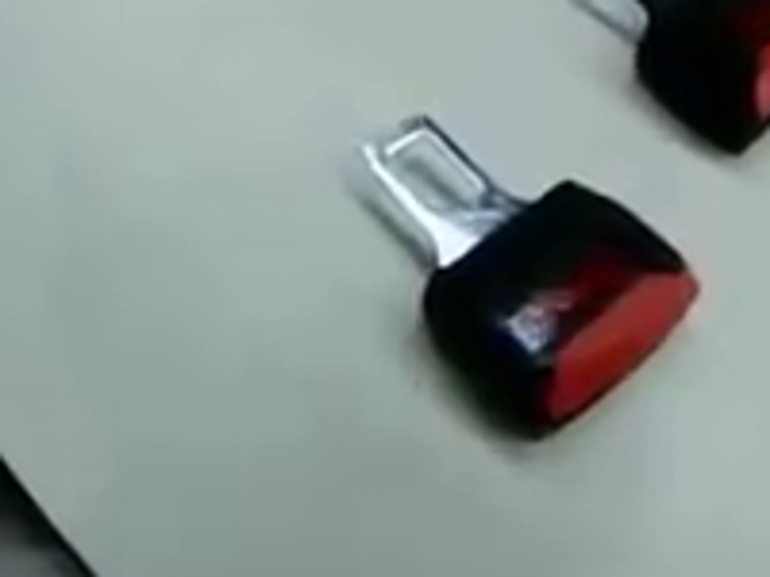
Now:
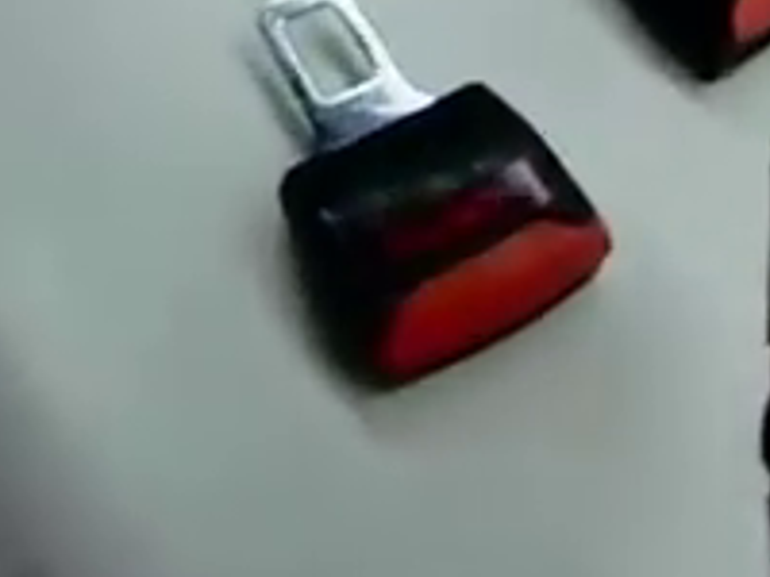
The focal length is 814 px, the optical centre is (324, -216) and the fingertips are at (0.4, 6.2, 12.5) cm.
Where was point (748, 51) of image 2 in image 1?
[765, 125]
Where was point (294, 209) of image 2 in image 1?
[434, 303]
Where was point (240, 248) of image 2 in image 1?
[383, 341]
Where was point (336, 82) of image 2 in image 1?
[441, 199]
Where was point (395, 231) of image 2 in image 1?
[529, 308]
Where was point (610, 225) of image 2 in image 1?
[696, 274]
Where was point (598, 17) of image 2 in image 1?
[634, 113]
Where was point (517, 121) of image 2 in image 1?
[610, 205]
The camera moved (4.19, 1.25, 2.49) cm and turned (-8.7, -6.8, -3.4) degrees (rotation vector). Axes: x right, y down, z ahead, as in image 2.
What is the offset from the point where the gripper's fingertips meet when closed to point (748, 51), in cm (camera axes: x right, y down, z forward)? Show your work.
In image 1: (765, 125)
Lens distortion: too large to triangulate
Depth ≈ 15.9 cm
Right of the camera ≈ 9.6 cm
Down from the camera ≈ 6.1 cm
From the fingertips = (right, down, depth) - fingertips = (9.6, 6.1, 15.9) - (0.4, 6.2, 12.5) = (9.2, -0.1, 3.4) cm
Would closing now pinch that exact spot? no
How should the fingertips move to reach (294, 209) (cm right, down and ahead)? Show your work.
In image 1: (434, 303)
Lens distortion: too large to triangulate
Depth ≈ 13.1 cm
Right of the camera ≈ -0.5 cm
Down from the camera ≈ 7.6 cm
From the fingertips = (right, down, depth) - fingertips = (-0.5, 7.6, 13.1) - (0.4, 6.2, 12.5) = (-0.9, 1.4, 0.6) cm
Would closing now pinch that exact spot? maybe
